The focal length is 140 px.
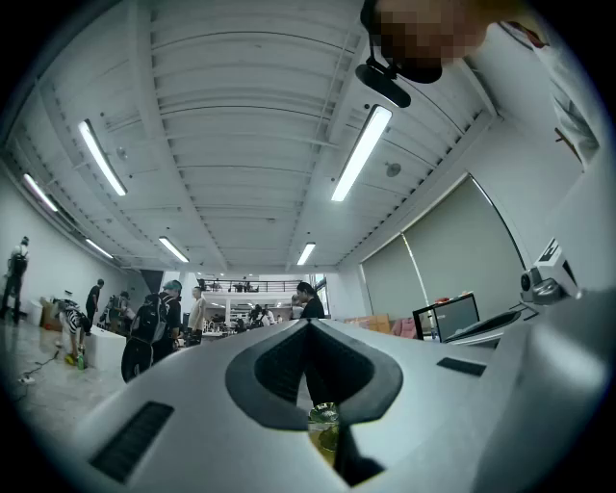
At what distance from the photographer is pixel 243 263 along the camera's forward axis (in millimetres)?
4320

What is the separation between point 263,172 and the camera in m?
1.75

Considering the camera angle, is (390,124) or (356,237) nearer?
(390,124)

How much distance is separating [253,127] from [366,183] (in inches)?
67.64

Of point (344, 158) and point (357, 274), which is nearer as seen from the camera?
point (344, 158)

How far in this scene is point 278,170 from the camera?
1.76 m

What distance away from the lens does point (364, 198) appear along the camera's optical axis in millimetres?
2350

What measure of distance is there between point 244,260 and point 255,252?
2.111 ft

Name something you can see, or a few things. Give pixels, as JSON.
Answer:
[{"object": "dish", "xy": [323, 422]}]

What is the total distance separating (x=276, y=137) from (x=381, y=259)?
3.37 meters

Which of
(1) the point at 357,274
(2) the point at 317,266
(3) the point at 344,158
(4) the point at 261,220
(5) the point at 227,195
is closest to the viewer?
(3) the point at 344,158

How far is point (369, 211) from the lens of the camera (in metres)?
2.68

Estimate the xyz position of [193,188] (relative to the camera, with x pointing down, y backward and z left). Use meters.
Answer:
(-0.890, -1.739, 1.664)

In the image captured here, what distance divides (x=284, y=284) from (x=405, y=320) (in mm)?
3612

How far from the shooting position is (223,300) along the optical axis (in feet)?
14.71

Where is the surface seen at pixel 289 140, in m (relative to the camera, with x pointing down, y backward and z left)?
(-1.220, -1.408, 0.198)

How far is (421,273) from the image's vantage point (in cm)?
243.1

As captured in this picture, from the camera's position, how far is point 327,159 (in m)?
1.54
